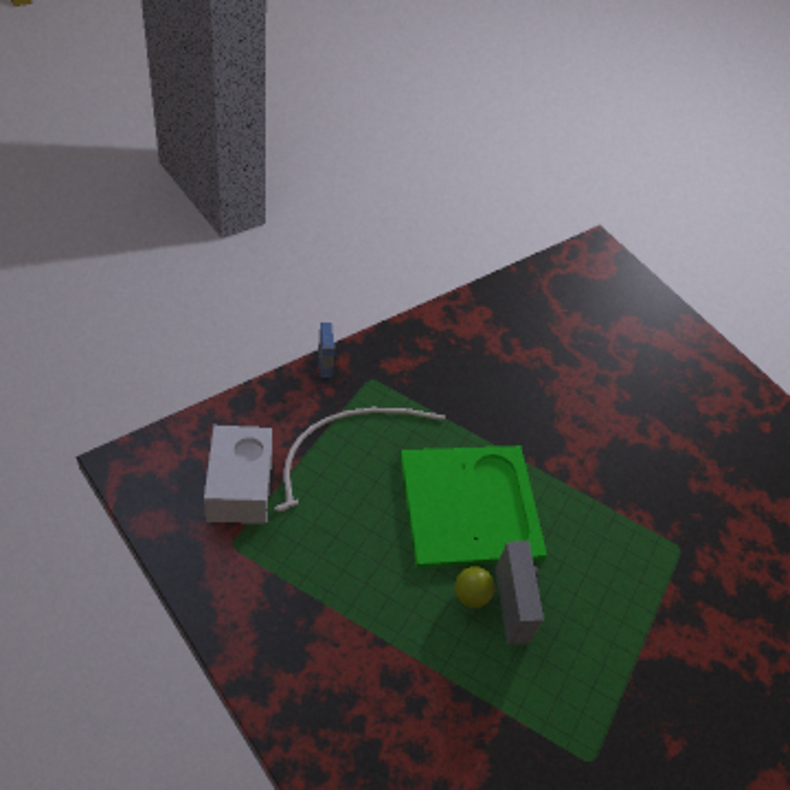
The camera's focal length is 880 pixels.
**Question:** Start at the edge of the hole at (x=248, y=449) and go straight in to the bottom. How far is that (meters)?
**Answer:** 0.010

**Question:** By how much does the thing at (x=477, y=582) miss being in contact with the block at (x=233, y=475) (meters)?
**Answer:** 0.222

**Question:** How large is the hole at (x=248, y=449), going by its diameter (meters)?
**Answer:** 0.032

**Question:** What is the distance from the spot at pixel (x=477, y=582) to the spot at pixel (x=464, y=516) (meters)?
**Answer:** 0.103

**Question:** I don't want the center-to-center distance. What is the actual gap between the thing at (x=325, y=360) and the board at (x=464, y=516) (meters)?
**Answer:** 0.144

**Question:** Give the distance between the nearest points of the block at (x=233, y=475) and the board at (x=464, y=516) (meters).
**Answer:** 0.153

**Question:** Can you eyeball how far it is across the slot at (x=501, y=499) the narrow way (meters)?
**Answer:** 0.053

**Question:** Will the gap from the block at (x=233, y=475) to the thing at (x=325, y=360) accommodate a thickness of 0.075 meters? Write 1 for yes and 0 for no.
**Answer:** 1

